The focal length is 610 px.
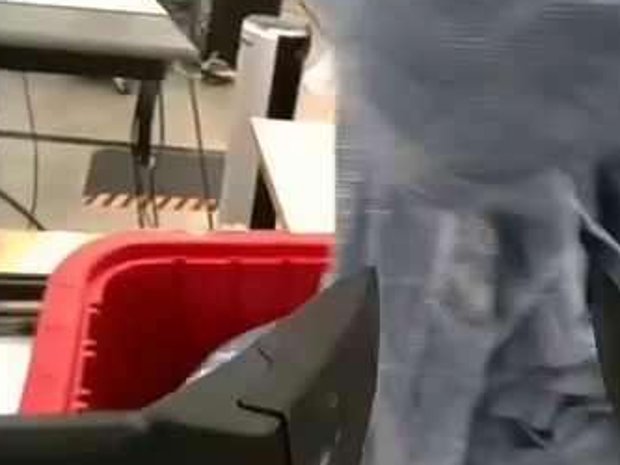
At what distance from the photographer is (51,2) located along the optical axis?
100.7 cm

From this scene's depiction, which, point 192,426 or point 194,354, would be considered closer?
point 192,426

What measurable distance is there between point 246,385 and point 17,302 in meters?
0.630

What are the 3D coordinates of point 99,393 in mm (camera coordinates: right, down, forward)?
(-101, 79, 330)

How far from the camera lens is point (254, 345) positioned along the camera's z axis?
0.254ft

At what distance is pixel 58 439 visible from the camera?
0.040 m

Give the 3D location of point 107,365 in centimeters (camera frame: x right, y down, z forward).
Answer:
(-10.4, 6.9, 34.9)

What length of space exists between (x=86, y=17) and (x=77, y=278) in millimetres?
785

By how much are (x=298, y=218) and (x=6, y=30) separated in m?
0.473

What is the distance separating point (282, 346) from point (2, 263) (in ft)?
2.208

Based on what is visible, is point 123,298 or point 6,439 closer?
point 6,439

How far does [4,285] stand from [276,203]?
0.364 meters

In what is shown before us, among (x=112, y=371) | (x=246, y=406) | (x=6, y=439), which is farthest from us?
(x=112, y=371)

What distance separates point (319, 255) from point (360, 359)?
302 millimetres

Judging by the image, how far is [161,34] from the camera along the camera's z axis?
1000 millimetres

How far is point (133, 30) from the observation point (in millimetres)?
990

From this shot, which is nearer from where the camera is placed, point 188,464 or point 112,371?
point 188,464

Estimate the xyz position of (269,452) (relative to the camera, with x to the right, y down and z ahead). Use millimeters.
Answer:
(-3, 20, 58)

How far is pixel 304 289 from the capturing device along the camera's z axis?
1.285 feet

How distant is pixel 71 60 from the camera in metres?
0.929

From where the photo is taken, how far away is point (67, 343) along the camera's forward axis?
0.296 meters

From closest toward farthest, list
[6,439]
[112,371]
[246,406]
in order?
[6,439]
[246,406]
[112,371]

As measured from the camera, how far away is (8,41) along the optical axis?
89.8 cm
